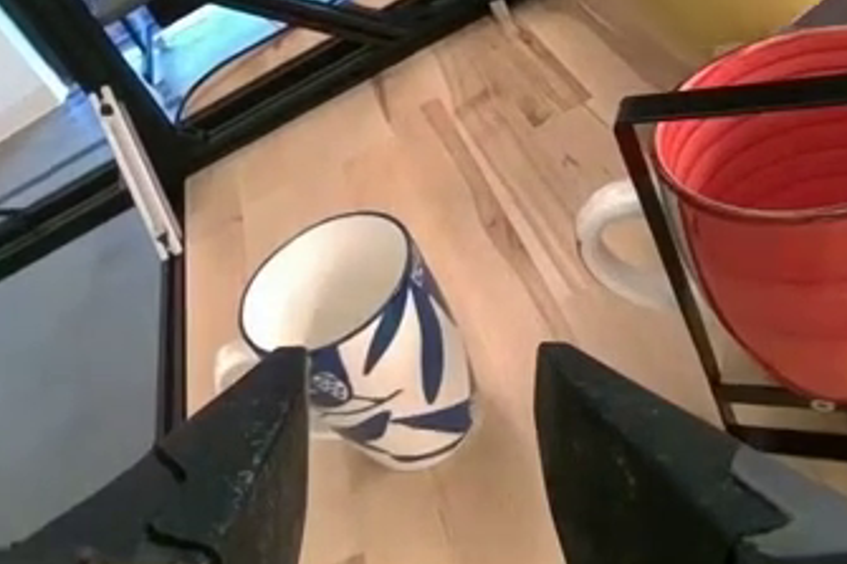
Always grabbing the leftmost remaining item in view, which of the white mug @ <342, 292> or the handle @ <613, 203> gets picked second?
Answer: The handle.
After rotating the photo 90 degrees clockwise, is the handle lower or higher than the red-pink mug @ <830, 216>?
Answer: Higher.
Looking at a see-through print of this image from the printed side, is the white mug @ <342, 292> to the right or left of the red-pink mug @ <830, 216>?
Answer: Left.
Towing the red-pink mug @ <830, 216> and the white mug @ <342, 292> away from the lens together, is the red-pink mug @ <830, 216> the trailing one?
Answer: Yes.
